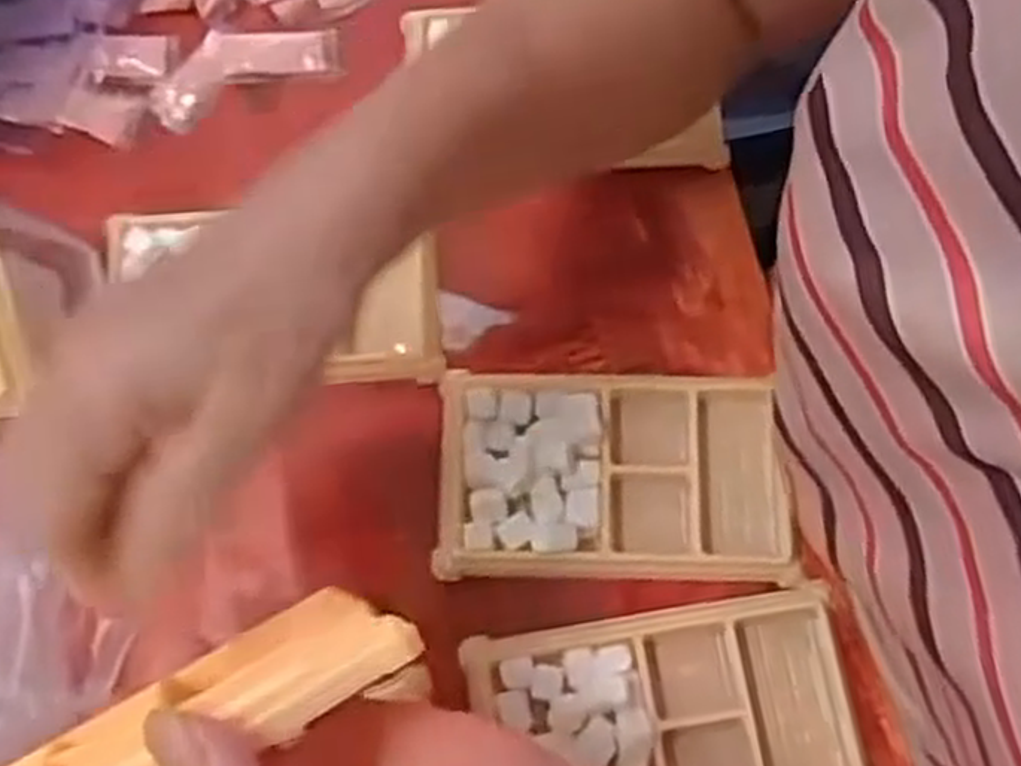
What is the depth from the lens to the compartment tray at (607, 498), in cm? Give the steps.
Edges: (439, 479), (789, 486)
Actual size across the view ≈ 13.4 cm
Size in pixels = sqrt((789 - 439)^2 + (486 - 479)^2) = 350 px
Focal length ≈ 1140 px
Distance = focal length * actual size / size in pixels = 1140 * 13.4 / 350 = 43.6 cm
